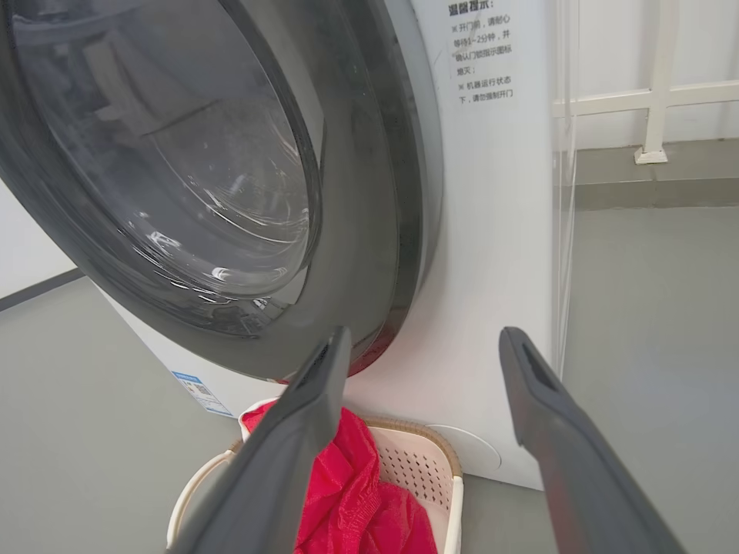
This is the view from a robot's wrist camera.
### Let me know the depth of the point at [473, 451]. (Unit: mm) A rough figure will do.
roughly 398 mm

### Let me know the depth of the point at [520, 105]. (Unit: mm) A rough figure will do.
roughly 182 mm

### Let me know the depth of the point at [398, 38]. (Unit: mm) A rough figure will do.
roughly 166 mm

### Let me know the depth of the point at [316, 170]. (Unit: mm) A rough figure will do.
roughly 221 mm

### Let me know the depth of the point at [406, 111]. (Unit: mm) A rough figure will do.
roughly 174 mm

